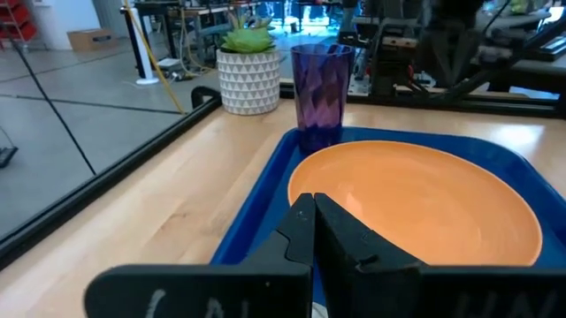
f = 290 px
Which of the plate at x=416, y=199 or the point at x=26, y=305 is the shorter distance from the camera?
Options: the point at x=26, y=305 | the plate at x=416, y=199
the point at x=26, y=305
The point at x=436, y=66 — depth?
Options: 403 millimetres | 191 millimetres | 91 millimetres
403 millimetres
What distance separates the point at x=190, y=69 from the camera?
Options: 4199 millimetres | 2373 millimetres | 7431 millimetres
4199 millimetres
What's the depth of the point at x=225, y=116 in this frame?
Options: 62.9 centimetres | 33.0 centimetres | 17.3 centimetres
62.9 centimetres
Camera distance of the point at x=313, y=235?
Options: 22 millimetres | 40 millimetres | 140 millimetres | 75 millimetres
75 millimetres
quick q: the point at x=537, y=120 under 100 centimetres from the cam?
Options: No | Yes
Yes
